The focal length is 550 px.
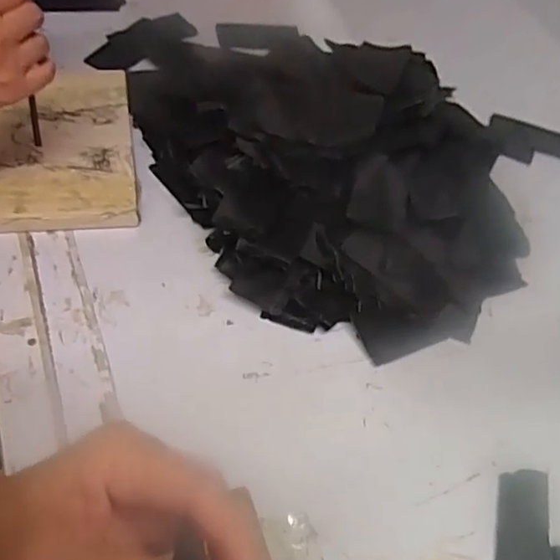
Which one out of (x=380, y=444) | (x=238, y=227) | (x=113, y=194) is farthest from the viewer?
(x=113, y=194)

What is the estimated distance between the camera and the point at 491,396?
529 mm

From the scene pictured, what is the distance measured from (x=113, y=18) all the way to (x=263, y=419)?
0.670 metres

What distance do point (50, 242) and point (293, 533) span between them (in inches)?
14.84

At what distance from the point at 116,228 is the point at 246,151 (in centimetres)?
15.4

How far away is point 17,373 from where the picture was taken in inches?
18.28

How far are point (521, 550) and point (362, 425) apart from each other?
0.507 ft

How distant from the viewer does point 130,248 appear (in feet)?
1.906

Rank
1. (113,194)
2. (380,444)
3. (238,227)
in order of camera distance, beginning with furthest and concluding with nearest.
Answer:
(113,194), (238,227), (380,444)

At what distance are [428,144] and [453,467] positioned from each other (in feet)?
0.978

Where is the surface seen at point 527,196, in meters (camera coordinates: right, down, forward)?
(0.283, -0.088, 0.718)

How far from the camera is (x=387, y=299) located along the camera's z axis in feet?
1.822

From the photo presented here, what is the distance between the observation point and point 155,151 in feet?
2.176

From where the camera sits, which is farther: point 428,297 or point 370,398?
point 428,297

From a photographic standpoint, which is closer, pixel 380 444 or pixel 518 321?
pixel 380 444

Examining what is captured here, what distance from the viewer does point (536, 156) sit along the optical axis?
0.771 meters

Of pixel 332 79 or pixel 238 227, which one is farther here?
pixel 332 79

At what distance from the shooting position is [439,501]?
1.473 ft

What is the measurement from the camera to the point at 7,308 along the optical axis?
0.501 meters

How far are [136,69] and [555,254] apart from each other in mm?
561

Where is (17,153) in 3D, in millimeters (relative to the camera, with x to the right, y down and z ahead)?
(-293, -136, 621)

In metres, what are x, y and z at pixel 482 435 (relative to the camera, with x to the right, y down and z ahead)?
(0.177, 0.141, 0.498)

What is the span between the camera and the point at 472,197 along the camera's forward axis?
61.8 centimetres
